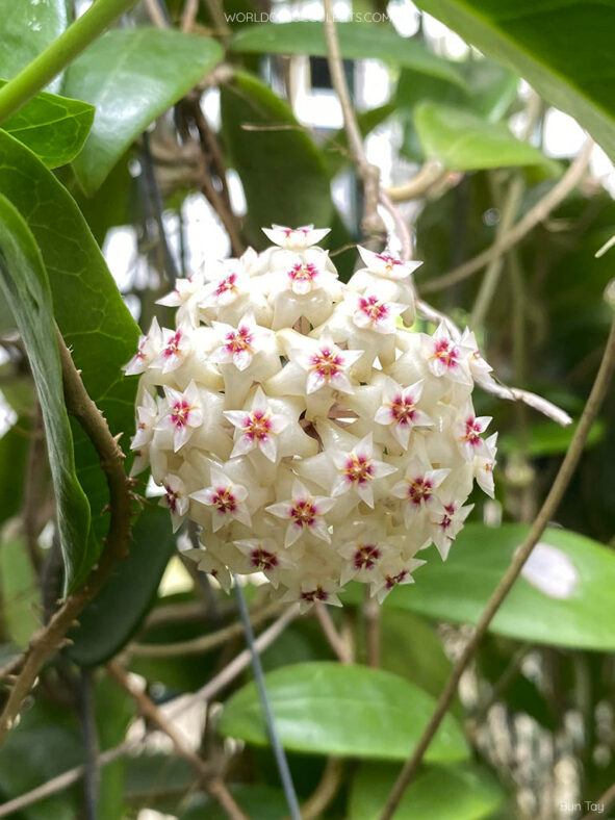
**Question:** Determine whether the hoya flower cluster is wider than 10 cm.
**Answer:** No

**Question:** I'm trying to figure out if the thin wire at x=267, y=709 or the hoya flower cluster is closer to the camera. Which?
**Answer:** The hoya flower cluster

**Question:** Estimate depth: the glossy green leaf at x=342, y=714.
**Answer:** 35.1 cm

